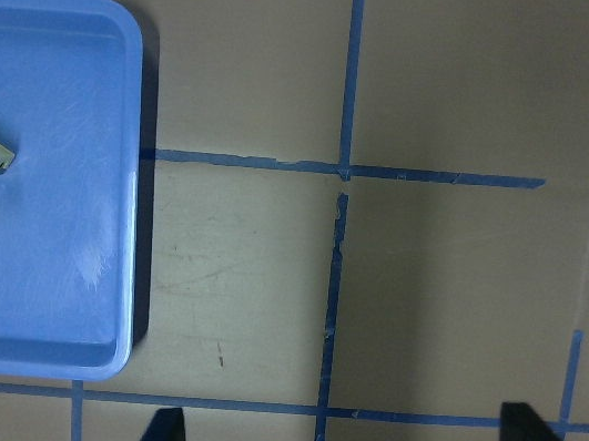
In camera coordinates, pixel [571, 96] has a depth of 0.461 m.
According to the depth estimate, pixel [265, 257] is 0.482 m from the camera.
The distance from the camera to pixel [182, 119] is 0.464 m.
